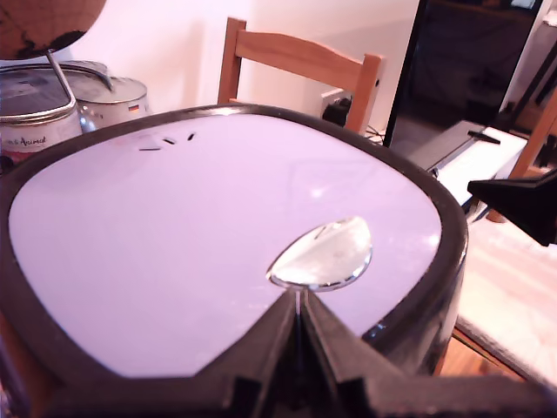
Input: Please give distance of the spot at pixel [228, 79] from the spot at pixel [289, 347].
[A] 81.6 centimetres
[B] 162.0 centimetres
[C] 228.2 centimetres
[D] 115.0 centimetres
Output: A
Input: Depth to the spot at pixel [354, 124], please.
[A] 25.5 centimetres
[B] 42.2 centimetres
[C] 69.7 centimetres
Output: C
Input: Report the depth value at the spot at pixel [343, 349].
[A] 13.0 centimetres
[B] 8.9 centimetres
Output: B
